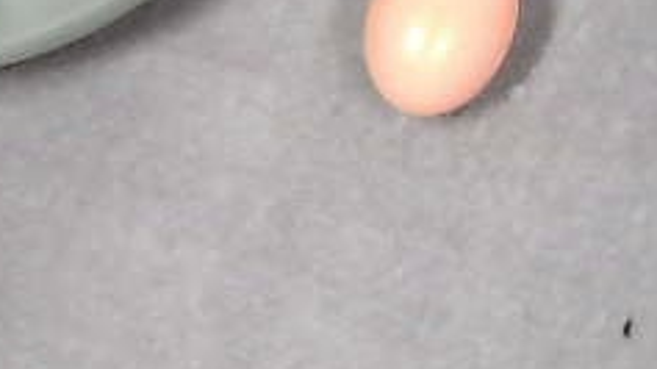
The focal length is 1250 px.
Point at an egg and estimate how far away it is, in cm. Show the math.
Location: (442, 18)
Edges: (364, 19), (519, 19)
Size in pixels = 519 - 364 = 155 px
True size ≈ 4.4 cm
Distance from the camera = focal length × true size / size in pixels = 1250 × 4.4 / 155 = 35.5 cm
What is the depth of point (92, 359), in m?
0.389
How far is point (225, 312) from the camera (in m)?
0.382
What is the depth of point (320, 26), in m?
0.408
